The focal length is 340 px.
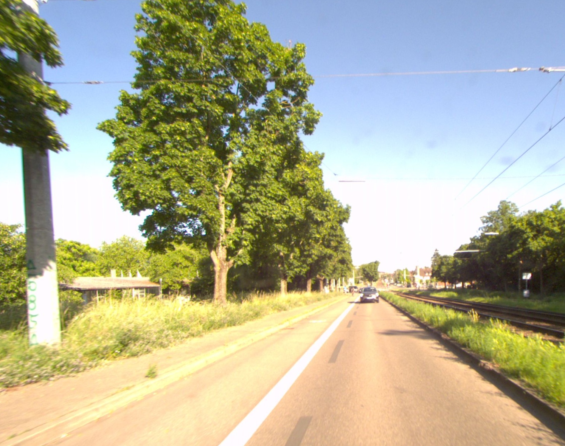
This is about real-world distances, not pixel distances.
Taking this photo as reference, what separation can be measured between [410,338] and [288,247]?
12.1 metres

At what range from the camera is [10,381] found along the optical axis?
19.8 feet

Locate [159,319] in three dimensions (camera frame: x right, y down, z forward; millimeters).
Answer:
(-3799, 3129, 11928)

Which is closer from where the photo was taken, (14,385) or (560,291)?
(14,385)

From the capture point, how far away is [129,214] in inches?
653

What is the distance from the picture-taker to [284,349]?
371 inches

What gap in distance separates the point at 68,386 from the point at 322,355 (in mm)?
4824

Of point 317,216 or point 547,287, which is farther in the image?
point 547,287

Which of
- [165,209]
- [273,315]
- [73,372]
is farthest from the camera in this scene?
[273,315]

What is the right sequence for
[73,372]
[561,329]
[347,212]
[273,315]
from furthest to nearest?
[347,212], [273,315], [561,329], [73,372]

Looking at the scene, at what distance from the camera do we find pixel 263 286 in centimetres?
3802

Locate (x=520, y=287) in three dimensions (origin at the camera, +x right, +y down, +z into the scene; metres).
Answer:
(36.07, 9.08, 45.22)

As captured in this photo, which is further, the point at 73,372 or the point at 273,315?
the point at 273,315

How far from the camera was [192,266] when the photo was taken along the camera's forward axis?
51587mm

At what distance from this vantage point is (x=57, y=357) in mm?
7469

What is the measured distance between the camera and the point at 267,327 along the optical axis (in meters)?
14.0

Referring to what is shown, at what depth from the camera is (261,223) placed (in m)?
17.8

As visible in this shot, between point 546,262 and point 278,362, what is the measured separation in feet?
166

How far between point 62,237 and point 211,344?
84.5 metres

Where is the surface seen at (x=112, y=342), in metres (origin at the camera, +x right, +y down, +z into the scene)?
(-3.45, 2.55, 7.92)

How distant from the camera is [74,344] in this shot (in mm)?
7877

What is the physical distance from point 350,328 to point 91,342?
8197mm

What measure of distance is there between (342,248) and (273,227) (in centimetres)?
2371
